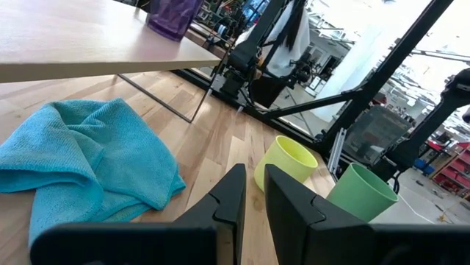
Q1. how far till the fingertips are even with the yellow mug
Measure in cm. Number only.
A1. 26.3

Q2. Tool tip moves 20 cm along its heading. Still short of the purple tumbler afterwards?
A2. Yes.

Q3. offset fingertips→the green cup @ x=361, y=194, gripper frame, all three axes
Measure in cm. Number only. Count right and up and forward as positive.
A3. 18.1, -15.6, 21.5

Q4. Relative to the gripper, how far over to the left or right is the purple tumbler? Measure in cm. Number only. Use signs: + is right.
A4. -10.7

